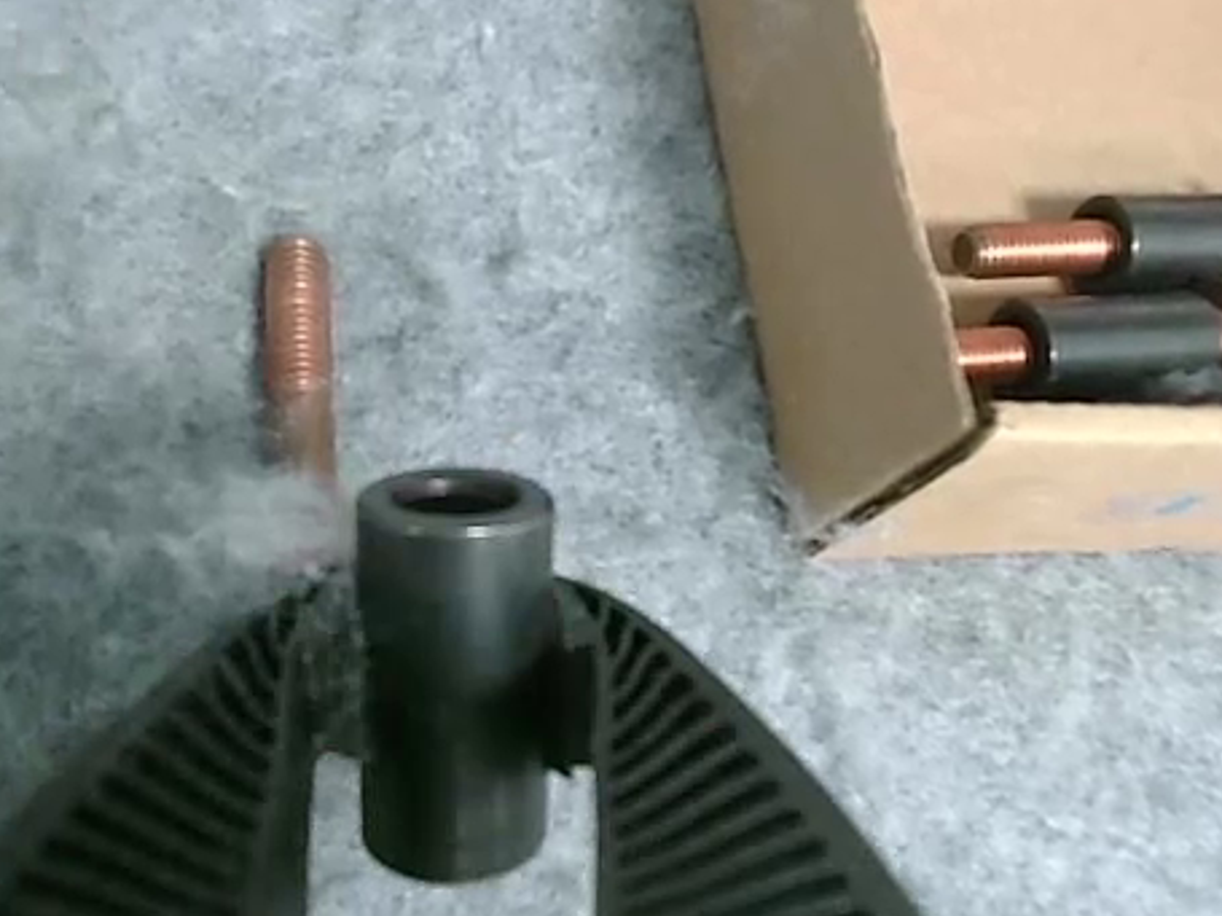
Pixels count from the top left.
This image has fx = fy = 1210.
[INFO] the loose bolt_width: 1.1cm.
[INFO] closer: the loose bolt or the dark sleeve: The dark sleeve.
